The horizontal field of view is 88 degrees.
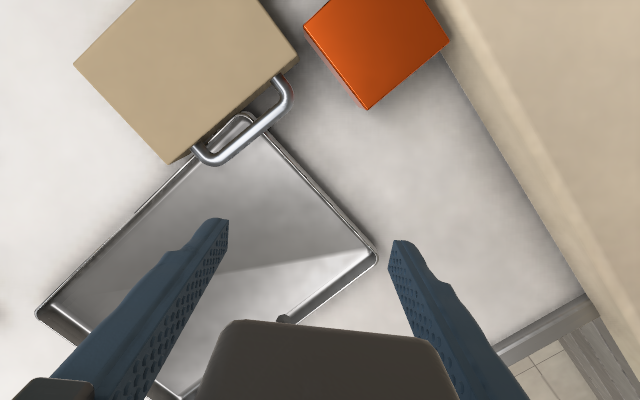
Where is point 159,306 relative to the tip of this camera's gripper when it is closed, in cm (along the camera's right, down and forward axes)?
(-4.1, 0.8, -7.1)

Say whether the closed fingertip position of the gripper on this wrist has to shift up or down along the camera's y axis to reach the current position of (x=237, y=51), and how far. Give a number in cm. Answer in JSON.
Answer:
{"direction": "up", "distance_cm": 13.4}

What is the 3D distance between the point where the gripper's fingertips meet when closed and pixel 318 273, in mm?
207

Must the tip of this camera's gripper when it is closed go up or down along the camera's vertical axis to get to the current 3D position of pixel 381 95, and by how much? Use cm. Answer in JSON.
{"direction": "up", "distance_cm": 10.4}

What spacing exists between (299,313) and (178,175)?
0.195 metres

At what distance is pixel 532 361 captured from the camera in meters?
1.492

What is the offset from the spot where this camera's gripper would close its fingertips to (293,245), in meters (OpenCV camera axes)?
(-0.023, 0.026, 0.187)

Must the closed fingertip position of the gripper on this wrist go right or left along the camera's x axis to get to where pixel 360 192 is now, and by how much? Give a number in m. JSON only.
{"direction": "right", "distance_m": 0.046}

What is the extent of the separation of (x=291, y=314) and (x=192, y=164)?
0.196m

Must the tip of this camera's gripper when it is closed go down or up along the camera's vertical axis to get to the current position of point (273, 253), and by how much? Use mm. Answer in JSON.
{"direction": "down", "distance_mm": 35}

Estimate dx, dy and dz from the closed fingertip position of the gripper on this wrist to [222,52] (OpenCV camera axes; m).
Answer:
(-0.068, -0.133, 0.084)

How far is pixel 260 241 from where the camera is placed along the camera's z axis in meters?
0.352

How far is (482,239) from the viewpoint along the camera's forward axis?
35.9cm

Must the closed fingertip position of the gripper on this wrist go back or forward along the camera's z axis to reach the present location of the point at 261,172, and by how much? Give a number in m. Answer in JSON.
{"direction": "forward", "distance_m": 0.162}

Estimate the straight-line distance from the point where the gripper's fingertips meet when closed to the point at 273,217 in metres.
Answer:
0.182

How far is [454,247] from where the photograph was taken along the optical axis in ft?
1.185

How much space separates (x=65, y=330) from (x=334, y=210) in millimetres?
327

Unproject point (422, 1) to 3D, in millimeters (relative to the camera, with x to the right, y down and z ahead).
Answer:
(74, -144, 243)

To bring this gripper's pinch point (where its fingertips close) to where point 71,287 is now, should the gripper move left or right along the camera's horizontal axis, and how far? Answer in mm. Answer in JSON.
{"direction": "left", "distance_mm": 267}

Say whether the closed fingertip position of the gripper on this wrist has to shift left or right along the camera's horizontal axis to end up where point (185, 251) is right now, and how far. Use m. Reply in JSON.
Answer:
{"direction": "left", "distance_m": 0.046}
